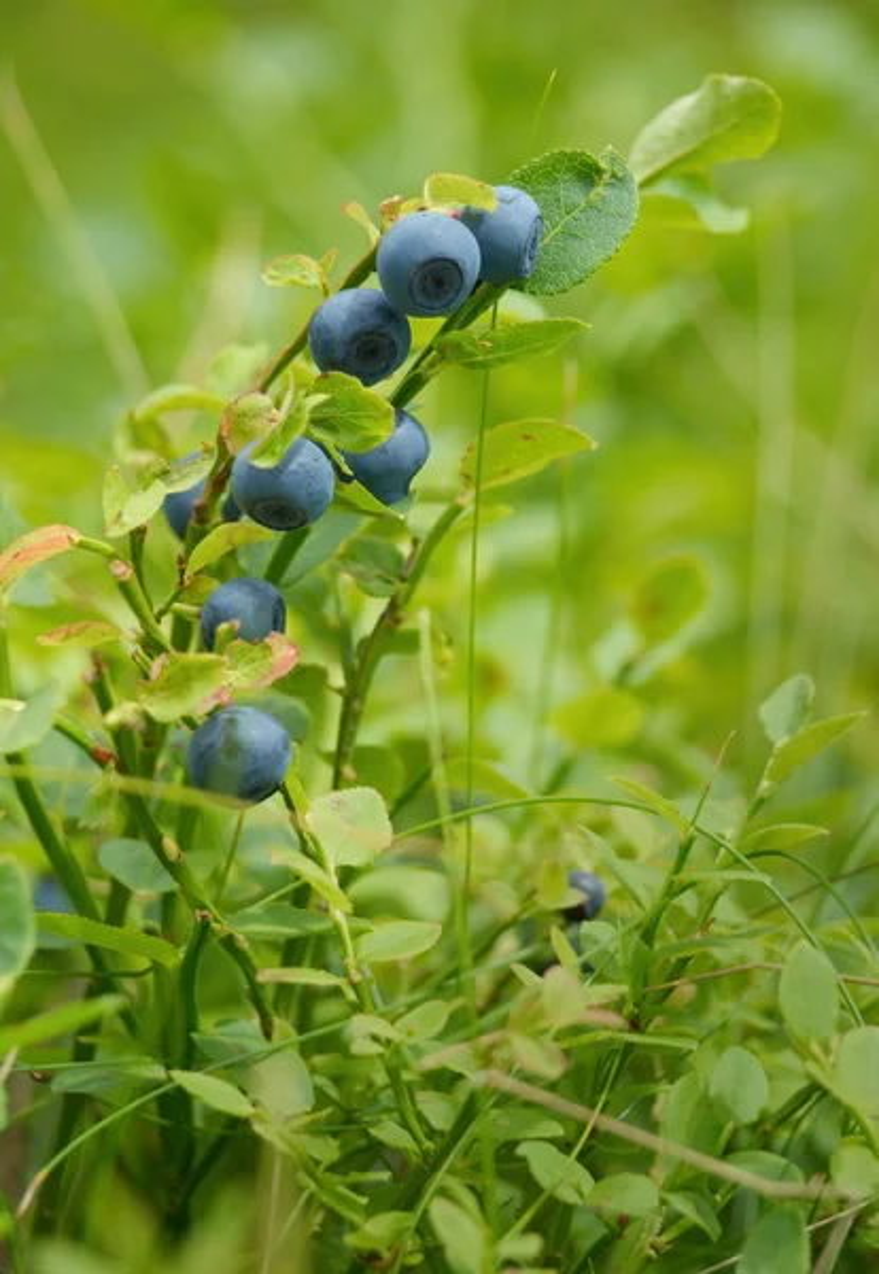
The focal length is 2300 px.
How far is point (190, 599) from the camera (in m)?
0.180
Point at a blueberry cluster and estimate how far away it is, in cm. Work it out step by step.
Pixel: (389, 468)
Opposite edges: (192, 780), (497, 187)
Size in pixels = √((497 - 192)² + (780 - 187)²) = 667 px
Actual size ≈ 5.0 cm
Depth = focal length · actual size / size in pixels = 2300 · 5.0 / 667 = 17.2 cm
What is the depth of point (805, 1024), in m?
0.168
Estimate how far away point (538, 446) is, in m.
0.193
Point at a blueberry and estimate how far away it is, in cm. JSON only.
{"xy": [427, 264], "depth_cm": 16.9}
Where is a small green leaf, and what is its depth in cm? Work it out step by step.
Pixel: (578, 215)
Opposite edges: (561, 291), (589, 153)
Size in pixels = √((589 - 561)² + (291 - 153)²) = 141 px
Actual size ≈ 1.1 cm
Depth = focal length · actual size / size in pixels = 2300 · 1.1 / 141 = 17.9 cm
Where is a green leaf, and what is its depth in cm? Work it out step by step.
Pixel: (508, 342)
Opposite edges: (440, 353), (584, 330)
Size in pixels = √((584 - 440)² + (353 - 330)²) = 146 px
Actual size ≈ 1.1 cm
Depth = focal length · actual size / size in pixels = 2300 · 1.1 / 146 = 17.3 cm
